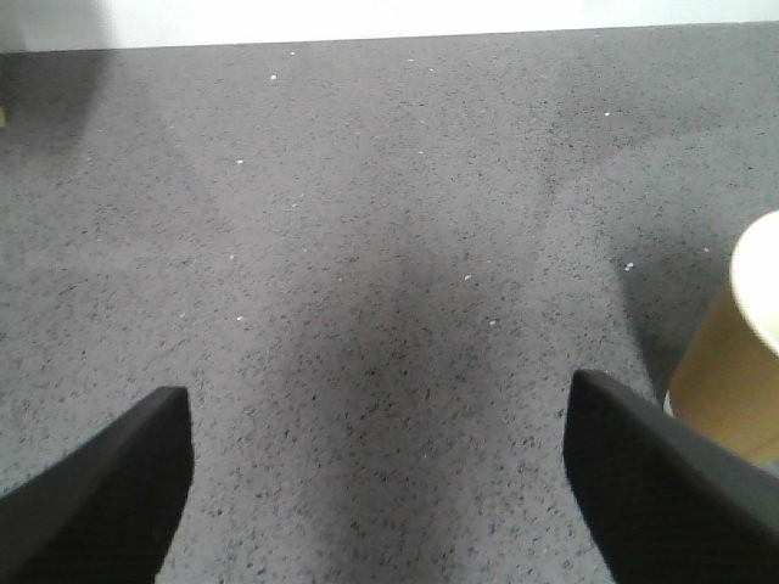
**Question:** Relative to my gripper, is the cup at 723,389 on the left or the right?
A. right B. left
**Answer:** A

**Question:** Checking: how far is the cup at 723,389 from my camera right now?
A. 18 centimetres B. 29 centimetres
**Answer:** B

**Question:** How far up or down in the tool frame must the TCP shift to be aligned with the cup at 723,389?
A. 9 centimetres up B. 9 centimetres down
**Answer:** B

